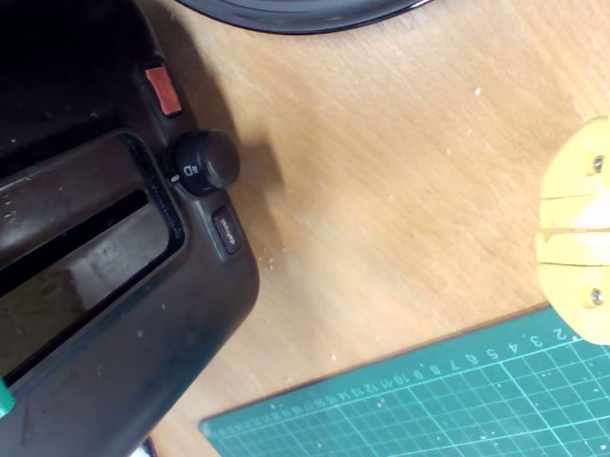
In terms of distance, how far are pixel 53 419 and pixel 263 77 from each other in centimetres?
23.0

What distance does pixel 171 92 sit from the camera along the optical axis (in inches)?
11.03

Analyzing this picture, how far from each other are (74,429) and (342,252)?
20.3 centimetres

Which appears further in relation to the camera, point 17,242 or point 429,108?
point 429,108

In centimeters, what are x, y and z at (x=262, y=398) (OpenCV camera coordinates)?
(-4.1, 16.5, 44.8)

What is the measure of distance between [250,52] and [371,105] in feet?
0.288

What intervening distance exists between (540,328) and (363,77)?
0.188 meters

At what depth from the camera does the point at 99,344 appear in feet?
0.699

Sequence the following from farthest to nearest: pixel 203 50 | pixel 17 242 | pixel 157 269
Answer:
1. pixel 203 50
2. pixel 157 269
3. pixel 17 242

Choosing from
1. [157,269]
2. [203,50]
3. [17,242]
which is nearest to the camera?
[17,242]

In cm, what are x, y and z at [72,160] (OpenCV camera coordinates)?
(-11.0, -3.3, 21.8)

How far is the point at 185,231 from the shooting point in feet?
0.886

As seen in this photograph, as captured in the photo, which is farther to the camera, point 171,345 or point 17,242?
point 171,345

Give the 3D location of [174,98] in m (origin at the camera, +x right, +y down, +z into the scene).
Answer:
(-0.079, -0.079, 0.282)

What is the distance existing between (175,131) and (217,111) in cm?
6.6

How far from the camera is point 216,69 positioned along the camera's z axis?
0.321 m

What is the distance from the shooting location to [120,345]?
222 mm

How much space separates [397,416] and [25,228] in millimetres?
307

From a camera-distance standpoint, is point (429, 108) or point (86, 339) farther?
point (429, 108)

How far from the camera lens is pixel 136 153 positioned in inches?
9.92

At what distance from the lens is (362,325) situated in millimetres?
357

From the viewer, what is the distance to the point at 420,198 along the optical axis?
297mm

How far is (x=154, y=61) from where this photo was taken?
0.276m
